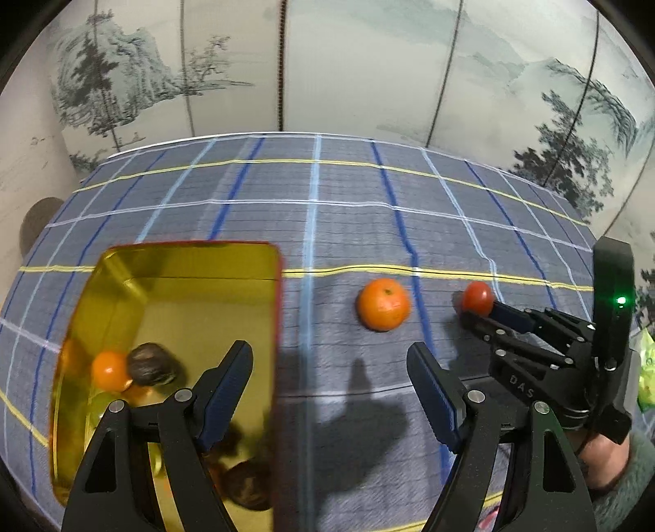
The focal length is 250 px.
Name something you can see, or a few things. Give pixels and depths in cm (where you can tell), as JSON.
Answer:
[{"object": "painted folding screen", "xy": [328, 61], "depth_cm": 53.0}, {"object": "gold tin", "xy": [123, 266], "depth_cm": 18.0}, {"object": "mandarin", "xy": [109, 370]}]

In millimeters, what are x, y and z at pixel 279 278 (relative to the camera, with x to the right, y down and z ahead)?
(-32, 1, 161)

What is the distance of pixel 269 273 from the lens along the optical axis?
207 mm

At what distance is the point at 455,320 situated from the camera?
20.6cm

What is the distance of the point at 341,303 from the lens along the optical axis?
0.209m

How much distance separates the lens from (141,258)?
0.178 metres

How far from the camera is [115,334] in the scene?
163 millimetres

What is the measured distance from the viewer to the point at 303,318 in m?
0.199

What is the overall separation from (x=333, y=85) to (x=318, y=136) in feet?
1.135

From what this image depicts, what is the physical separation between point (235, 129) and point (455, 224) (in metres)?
0.847

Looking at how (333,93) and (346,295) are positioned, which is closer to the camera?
(346,295)

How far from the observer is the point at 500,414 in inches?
2.27

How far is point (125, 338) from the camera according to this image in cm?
16.4

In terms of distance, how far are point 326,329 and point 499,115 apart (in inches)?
34.25

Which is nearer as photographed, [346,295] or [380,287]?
[380,287]

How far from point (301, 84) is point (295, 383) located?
0.778 metres

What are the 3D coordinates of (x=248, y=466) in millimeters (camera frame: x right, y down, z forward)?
(-53, 125, 125)

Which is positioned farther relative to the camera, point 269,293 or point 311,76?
point 311,76
